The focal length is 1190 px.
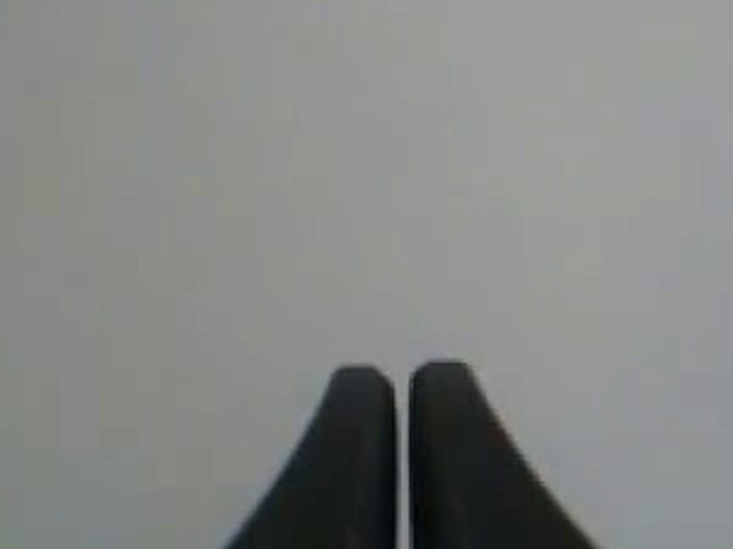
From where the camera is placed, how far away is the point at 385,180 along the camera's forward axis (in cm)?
32.2

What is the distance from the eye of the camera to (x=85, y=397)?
0.317m

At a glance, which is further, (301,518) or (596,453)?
(596,453)

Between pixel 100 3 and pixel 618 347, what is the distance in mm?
170

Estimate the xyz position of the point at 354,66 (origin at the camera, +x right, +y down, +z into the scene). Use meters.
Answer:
(-0.003, -0.058, 0.327)

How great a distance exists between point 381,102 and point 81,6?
89mm

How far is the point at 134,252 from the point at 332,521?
24.2 cm

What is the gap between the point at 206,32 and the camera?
1.078ft

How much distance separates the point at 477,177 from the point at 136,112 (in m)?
0.095

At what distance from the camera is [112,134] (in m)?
0.326

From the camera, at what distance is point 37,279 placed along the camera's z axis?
321mm

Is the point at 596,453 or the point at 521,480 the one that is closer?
the point at 521,480

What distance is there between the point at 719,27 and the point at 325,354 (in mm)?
141

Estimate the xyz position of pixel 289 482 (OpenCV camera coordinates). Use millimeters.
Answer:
(-6, 16, 94)

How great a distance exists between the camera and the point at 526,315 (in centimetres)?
31.7

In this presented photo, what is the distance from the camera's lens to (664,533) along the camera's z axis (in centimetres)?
30.9

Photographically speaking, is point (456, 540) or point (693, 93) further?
point (693, 93)

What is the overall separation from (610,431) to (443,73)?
105mm

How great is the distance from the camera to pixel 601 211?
320 mm

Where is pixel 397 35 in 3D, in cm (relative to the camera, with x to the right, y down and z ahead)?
(0.9, -6.7, 32.7)

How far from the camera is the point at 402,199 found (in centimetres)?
32.1
